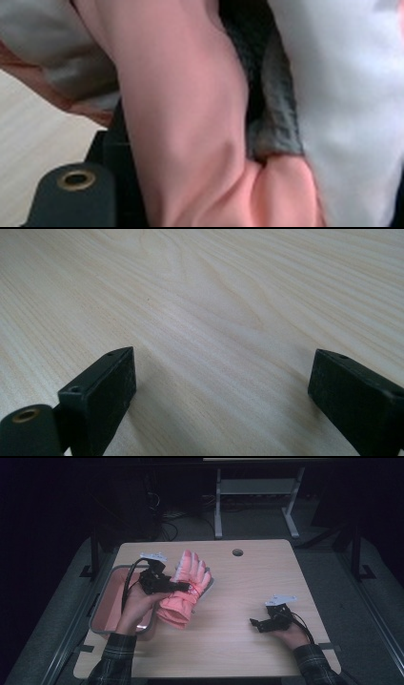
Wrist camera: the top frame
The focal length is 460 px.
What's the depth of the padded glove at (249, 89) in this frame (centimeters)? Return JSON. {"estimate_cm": 7.5}
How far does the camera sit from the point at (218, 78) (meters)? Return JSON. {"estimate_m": 0.069}
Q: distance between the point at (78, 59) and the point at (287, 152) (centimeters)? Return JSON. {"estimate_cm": 4.8}
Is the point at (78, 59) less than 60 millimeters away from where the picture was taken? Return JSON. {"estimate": false}
